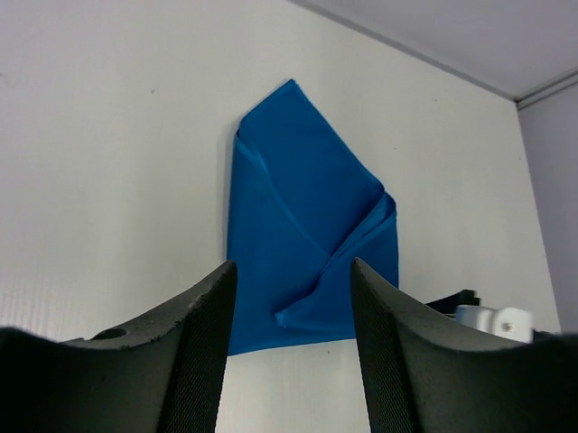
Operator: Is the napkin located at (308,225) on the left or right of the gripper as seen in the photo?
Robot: Right!
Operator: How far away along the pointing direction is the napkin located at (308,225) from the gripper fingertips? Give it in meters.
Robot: Around 0.19 m to go.
